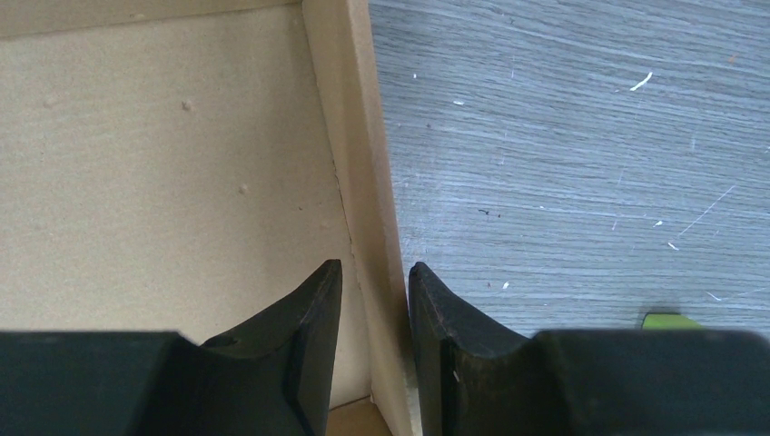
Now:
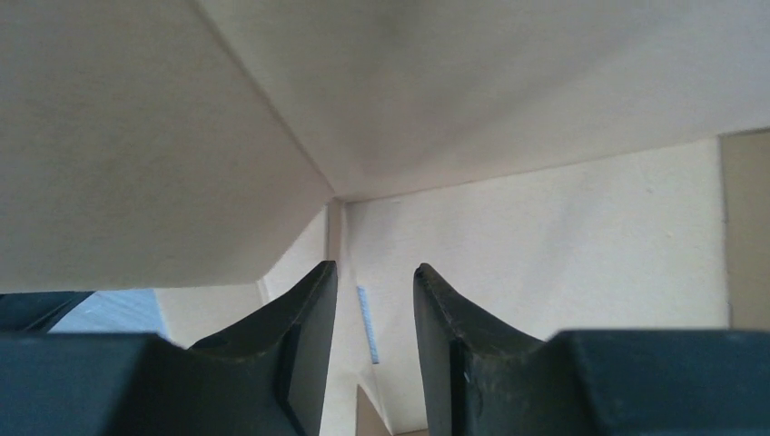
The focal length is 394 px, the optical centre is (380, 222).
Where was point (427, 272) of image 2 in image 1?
on the gripper
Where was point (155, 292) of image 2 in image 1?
out of view
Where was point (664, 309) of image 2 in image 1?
[546, 173]
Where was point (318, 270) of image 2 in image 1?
on the gripper
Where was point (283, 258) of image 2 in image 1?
out of view
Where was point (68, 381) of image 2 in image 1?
on the gripper
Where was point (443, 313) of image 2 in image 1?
on the gripper
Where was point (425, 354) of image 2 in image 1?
on the gripper
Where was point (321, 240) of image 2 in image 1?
out of view
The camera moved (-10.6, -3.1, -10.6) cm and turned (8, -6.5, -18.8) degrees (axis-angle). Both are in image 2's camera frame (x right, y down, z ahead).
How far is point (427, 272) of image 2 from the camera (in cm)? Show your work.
Match in image 1: it moves with the camera, so can't triangulate
Estimated depth ≈ 13.4 cm
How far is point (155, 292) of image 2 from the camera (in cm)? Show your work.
Match in image 1: out of view, so can't triangulate
Estimated depth ≈ 27.5 cm
